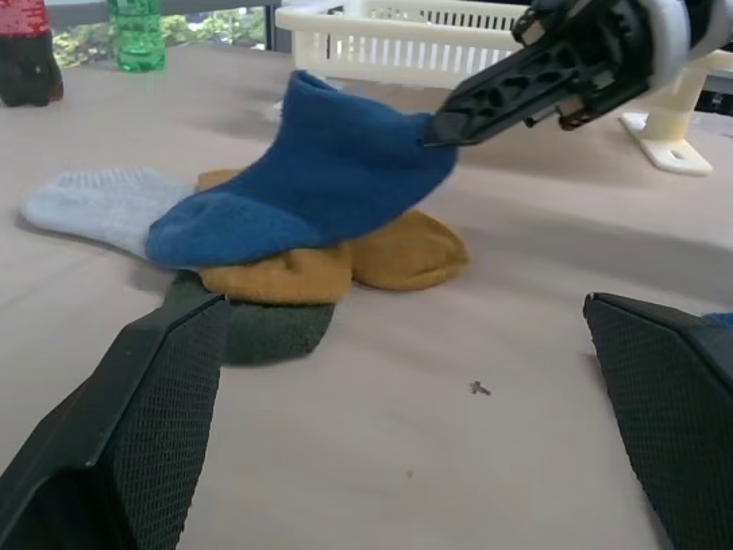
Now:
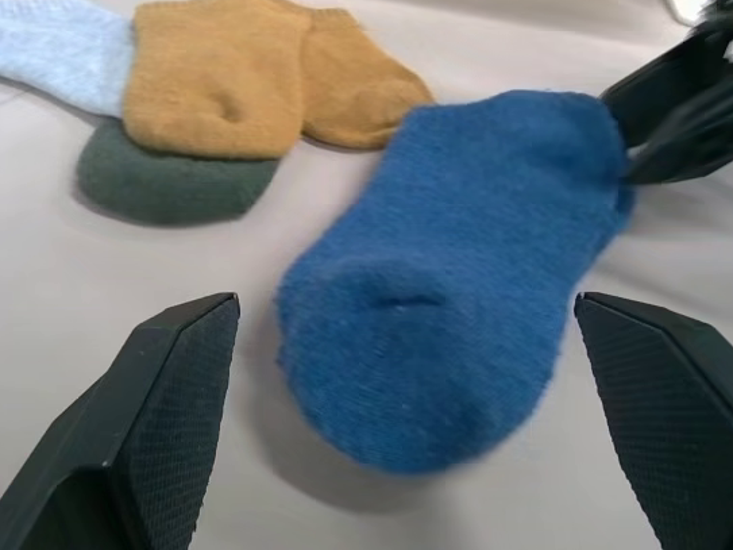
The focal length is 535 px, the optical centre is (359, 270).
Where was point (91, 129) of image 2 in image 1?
[168, 281]
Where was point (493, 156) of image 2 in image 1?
moved
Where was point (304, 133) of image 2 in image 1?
[356, 280]
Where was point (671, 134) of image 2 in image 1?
moved
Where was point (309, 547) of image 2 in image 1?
out of view
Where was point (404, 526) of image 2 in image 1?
out of view
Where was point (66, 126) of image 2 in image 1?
[146, 279]
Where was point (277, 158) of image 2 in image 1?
[333, 303]
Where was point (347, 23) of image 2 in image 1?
hidden
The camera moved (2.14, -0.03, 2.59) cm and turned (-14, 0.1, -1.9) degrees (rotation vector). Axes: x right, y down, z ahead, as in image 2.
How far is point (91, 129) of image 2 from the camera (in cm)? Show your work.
In image 1: (168, 281)
Lens distortion: small
Without the rotation = (168, 281) rotated by (14, -0.1, 1.9) degrees = (164, 142)
Disparity in x = 164 − 91 = 73 px
Pixels from centre = 164 − 359 = -195 px
Depth = (focal length × move right − pixels from centre × move ahead) ÷ disparity = (535 × 2.14 − (-195) × 2.59) ÷ 73 = (1144.9 − (-505.05)) ÷ 73 = 1649.95 ÷ 73 = 22.6 cm
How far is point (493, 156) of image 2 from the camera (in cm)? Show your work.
In image 1: it moved, so can't triangulate
Depth by eye ≈ 19.5 cm
